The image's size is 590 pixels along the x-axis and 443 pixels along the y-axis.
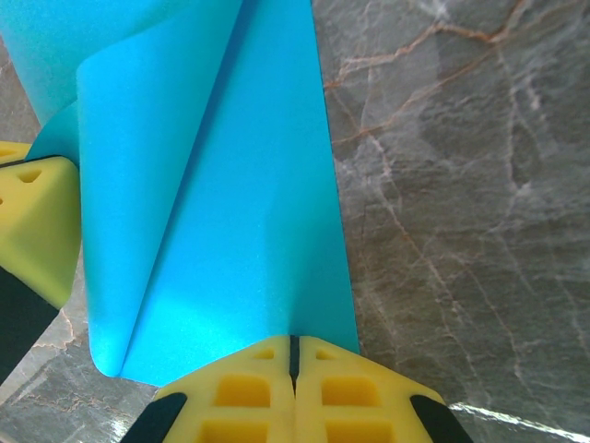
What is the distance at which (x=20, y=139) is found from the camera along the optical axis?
121 millimetres

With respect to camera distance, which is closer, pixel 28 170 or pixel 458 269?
pixel 458 269

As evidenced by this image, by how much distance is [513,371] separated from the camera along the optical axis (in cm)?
6.8

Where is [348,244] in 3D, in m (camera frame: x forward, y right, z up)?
(0.076, 0.010, -0.005)

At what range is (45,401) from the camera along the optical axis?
207 mm

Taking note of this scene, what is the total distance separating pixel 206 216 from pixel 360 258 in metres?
0.04

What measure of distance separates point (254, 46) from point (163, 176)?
0.04 meters

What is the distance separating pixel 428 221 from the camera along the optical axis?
6.6 cm

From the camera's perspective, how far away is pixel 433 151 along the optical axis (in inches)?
2.42

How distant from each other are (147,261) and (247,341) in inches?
1.42

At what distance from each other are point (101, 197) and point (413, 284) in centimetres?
7.5

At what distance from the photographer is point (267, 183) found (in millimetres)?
79

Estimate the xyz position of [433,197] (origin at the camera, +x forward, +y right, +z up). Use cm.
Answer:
(6.4, 2.4, 0.4)

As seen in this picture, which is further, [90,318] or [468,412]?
[90,318]

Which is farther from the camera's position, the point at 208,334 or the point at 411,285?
the point at 208,334

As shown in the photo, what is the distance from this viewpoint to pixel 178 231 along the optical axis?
3.77 inches

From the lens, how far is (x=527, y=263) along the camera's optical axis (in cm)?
6.1

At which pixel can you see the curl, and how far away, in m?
(121,185), 0.085 m
